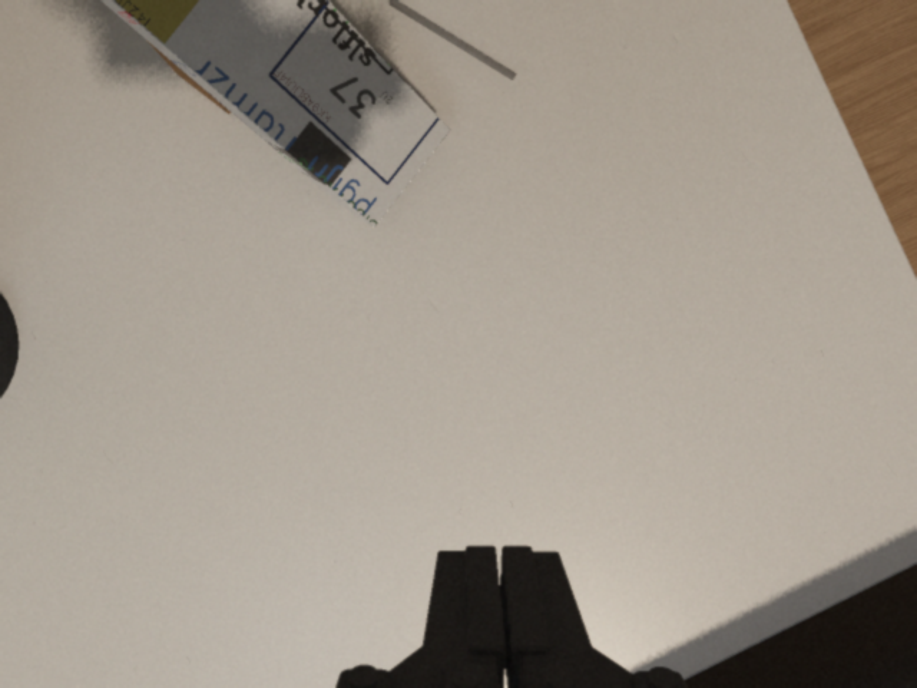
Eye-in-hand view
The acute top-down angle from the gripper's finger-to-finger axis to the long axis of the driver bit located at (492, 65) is 30 deg.
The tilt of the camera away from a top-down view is 2 deg.
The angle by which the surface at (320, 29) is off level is 35 deg.
